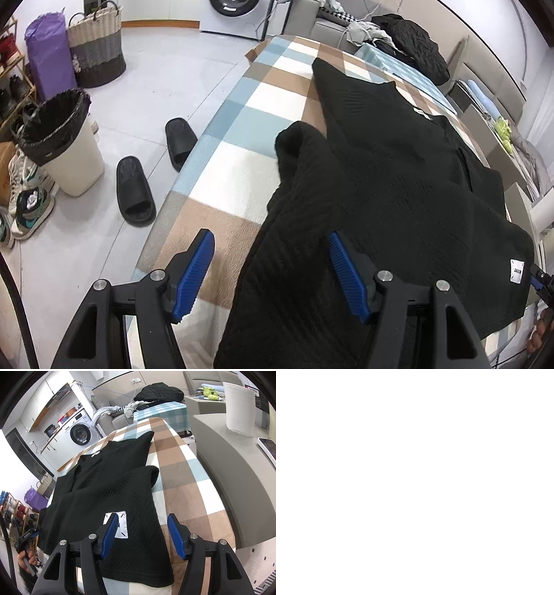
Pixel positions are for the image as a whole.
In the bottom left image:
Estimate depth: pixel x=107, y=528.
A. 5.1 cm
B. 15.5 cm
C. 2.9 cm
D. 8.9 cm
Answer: D.
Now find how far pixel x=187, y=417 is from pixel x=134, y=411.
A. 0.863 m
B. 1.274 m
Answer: A.
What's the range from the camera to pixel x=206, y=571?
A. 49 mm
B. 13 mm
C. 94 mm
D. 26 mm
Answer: C.
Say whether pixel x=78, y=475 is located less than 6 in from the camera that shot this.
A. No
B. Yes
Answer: A.
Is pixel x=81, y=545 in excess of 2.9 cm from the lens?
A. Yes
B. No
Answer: A.
